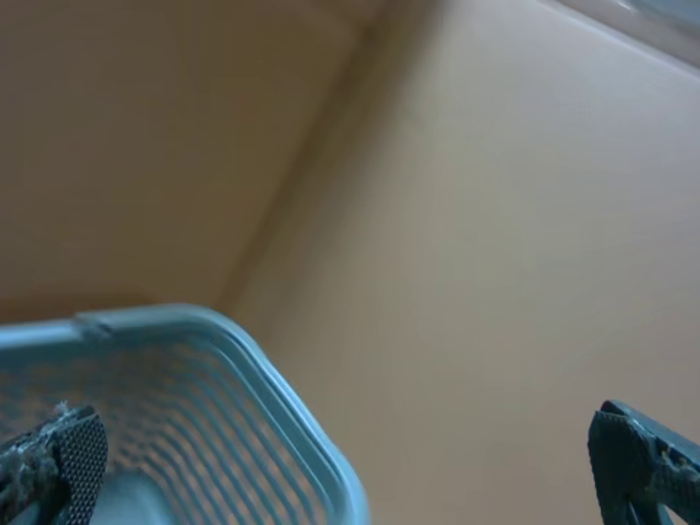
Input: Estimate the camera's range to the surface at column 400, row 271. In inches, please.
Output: About 27.6 inches.
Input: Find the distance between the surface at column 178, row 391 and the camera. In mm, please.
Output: About 564 millimeters.
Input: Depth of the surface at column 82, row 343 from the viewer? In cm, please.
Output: Around 44.9 centimeters.
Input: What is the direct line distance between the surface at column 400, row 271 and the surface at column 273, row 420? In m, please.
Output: They're about 0.293 meters apart.
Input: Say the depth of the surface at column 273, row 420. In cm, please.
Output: Estimated at 50.7 centimeters.
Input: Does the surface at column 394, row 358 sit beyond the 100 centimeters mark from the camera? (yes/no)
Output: no
